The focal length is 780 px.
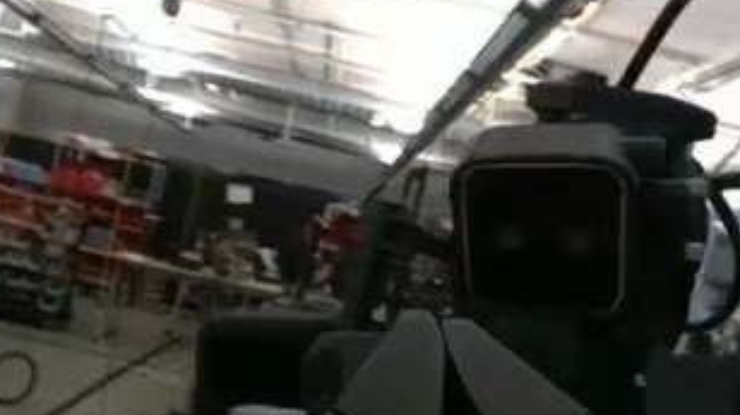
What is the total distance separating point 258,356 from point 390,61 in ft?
16.530

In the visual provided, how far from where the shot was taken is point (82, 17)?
5.176m

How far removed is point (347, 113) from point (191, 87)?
1.088 meters

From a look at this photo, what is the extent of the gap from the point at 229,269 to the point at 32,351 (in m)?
1.365

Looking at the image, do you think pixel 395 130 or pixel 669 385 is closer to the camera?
pixel 669 385

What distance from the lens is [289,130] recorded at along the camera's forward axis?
5.416 m

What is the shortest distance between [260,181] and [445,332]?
5303mm

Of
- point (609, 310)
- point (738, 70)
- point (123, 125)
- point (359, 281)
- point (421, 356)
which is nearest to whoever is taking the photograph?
point (421, 356)

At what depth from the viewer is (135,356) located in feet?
17.770

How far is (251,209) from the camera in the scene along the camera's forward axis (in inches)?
208.80

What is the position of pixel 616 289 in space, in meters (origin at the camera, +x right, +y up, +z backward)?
(0.064, -0.021, -0.201)

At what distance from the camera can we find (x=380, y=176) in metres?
5.484

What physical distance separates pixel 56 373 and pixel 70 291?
73.4 centimetres

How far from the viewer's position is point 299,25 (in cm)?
518.4

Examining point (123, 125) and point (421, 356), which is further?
point (123, 125)

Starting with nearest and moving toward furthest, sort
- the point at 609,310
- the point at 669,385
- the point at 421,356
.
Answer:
the point at 421,356, the point at 669,385, the point at 609,310

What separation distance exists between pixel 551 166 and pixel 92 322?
218.55 inches

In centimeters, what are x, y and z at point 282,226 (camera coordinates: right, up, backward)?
(-60.1, -13.1, -531.6)

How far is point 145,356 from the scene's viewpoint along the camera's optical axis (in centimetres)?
548.1

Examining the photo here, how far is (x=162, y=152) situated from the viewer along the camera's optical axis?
5320mm

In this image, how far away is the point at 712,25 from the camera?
4261mm

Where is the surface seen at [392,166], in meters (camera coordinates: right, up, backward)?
(0.156, 0.286, -5.474)

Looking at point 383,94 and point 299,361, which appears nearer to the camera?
point 299,361
